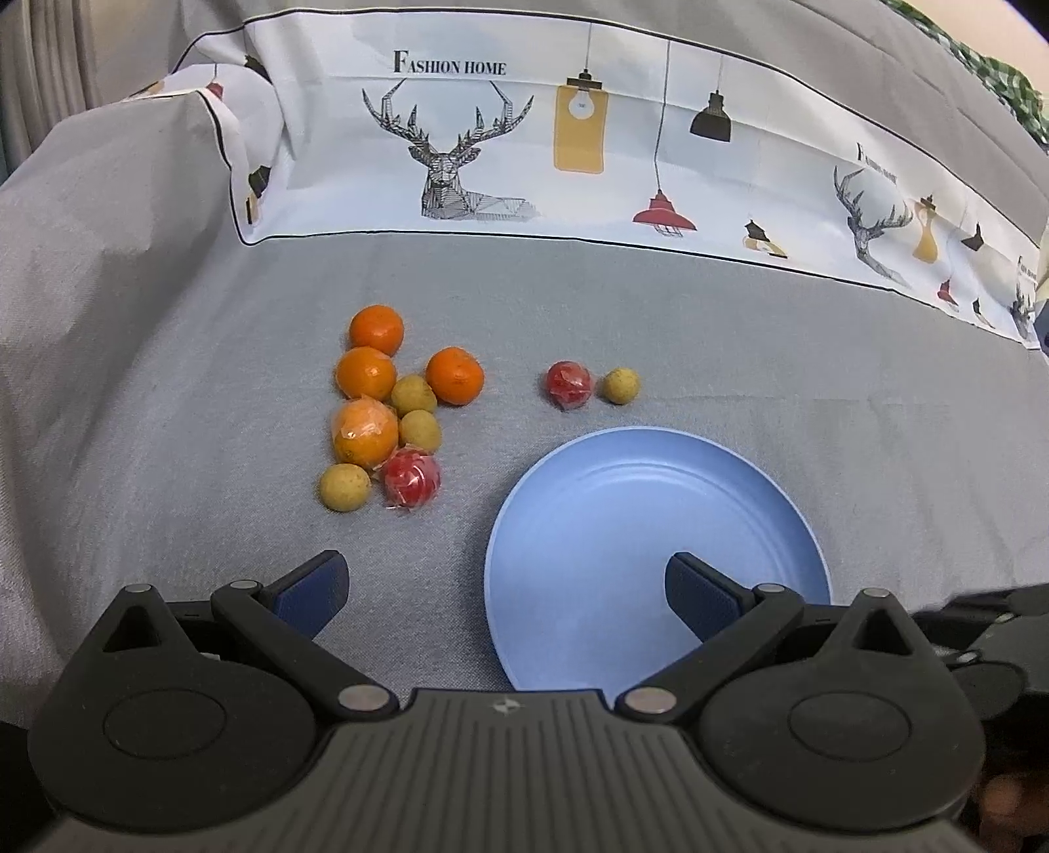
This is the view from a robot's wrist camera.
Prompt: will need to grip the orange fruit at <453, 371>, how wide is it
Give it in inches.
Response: 1.3 in

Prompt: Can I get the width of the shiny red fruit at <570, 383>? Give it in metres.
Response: Around 0.033 m across.

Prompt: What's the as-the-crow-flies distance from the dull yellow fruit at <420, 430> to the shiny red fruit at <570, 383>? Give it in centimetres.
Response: 10.3 cm

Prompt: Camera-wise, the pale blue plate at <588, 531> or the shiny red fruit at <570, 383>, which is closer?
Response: The pale blue plate is nearer the lens.

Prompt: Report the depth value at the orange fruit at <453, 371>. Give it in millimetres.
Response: Close to 303 mm.

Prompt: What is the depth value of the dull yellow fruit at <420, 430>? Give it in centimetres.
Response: It's roughly 28.3 cm from the lens.

